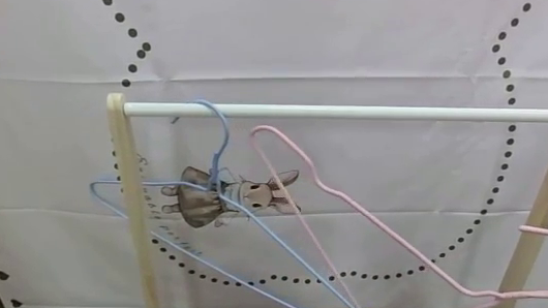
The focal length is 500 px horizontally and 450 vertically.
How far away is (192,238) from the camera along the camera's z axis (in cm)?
65.9

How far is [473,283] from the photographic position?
71.0 cm

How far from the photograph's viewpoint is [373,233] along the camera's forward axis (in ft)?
2.25

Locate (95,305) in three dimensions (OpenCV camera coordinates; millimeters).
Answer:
(-280, 262, 772)

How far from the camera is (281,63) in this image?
0.57 meters

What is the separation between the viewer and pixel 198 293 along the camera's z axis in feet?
2.37

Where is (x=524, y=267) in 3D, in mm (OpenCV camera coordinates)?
(284, 141, 543)

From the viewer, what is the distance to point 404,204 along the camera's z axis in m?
0.66

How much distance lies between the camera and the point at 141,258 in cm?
53.8

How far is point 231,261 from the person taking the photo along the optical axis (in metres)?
0.67

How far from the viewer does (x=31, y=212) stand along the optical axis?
668mm
